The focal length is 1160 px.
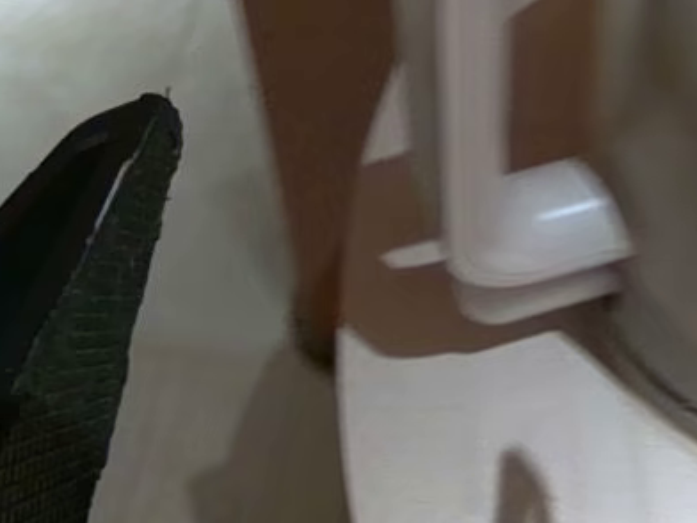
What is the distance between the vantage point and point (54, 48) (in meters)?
1.465

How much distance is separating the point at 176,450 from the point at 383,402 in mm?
880

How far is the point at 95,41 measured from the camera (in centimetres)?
146.7

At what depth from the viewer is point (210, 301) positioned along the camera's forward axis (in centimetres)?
125.7

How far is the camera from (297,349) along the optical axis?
1219 mm

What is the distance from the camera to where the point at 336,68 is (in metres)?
0.825

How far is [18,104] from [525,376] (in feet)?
3.952

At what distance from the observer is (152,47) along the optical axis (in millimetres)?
1456

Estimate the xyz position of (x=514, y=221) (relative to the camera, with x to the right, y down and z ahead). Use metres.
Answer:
(0.038, -0.009, 0.264)

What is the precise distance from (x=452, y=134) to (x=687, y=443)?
13.8cm

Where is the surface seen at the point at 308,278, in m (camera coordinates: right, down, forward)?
(-0.035, 0.014, 1.097)

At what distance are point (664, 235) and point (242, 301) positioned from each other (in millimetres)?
1011

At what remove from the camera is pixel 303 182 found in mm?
962

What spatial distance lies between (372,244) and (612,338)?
77mm

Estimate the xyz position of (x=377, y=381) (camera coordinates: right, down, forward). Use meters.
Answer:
(0.009, 0.033, 0.327)

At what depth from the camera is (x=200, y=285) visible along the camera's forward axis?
49.95 inches

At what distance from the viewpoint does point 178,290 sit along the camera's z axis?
1.267 meters
